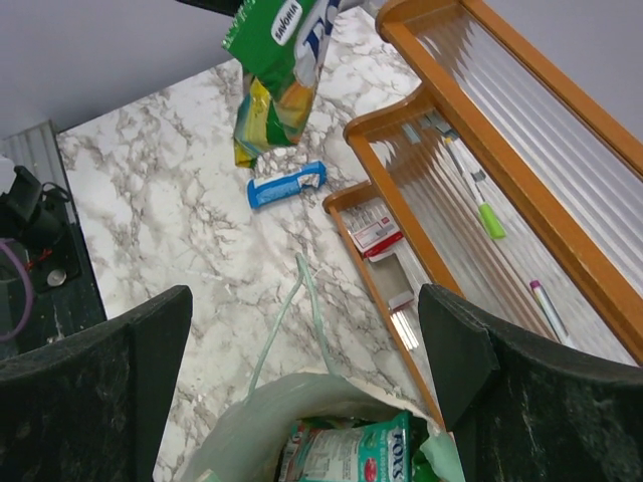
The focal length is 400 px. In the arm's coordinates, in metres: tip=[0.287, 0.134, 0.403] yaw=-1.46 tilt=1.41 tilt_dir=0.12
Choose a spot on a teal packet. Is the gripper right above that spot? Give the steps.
Teal packet: pixel (372, 452)
Spot straight below the gripper: (336, 391)
Gap right in the picture ≈ 0.028 m
Gap up in the picture ≈ -0.046 m
Picture right, in the arm's axes = (cos(yaw), sin(yaw)) = (cos(-1.46), sin(-1.46)) = (0.111, -0.994)
Picture up, in the arm's axes = (-sin(yaw), cos(yaw)) = (0.994, 0.111)
Move = gap right × picture right + gap up × picture up = 0.028 × (0.111, -0.994) + (-0.046) × (0.994, 0.111) = (-0.043, -0.033) m
Target = tip + move = (0.287, 0.134) + (-0.043, -0.033) = (0.244, 0.101) m
Length of the move = √((-0.043)² + (-0.033)²) = 0.054 m
Lined up (within 0.02 m)? 0.054 ≥ 0.02, so no
